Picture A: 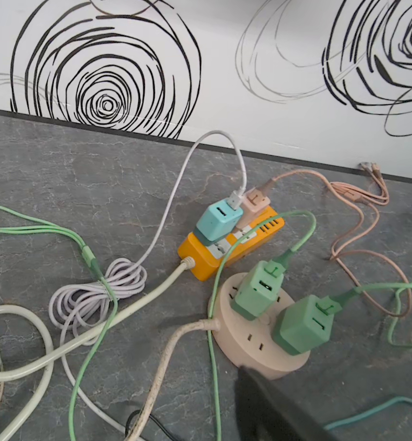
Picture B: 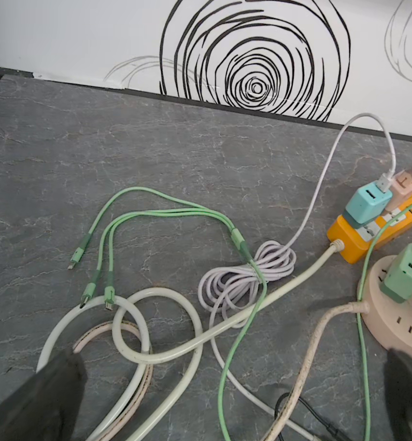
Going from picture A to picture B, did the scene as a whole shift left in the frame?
no

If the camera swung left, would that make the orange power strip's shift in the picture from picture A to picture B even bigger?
yes

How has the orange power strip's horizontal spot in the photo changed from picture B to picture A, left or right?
left

